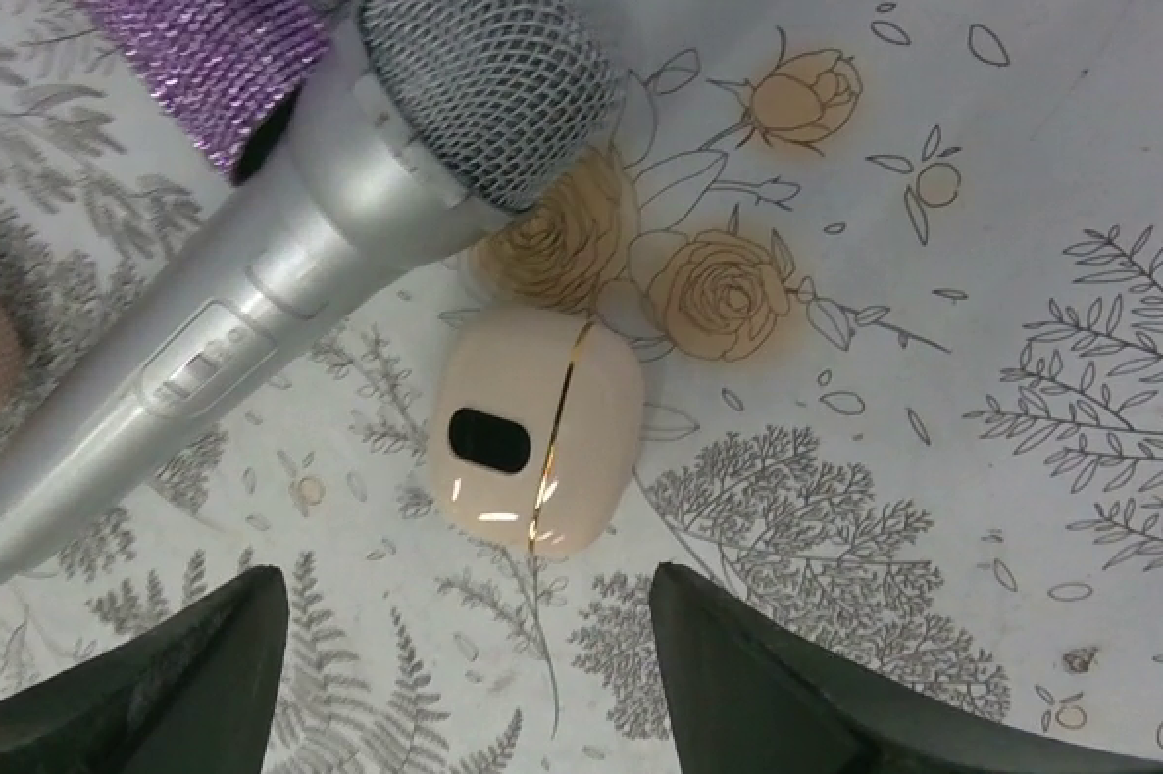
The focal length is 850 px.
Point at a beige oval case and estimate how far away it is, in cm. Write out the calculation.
Location: (536, 432)
Edge pixels: (506, 546), (564, 314)
Apparent size = √((564 - 506)² + (546 - 314)²) = 239 px
True size ≈ 5.2 cm
Distance from the camera = focal length × true size / apparent size = 850 × 5.2 / 239 = 18.5 cm
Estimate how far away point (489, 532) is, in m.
0.189
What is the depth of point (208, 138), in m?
0.169
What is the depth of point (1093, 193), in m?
0.149
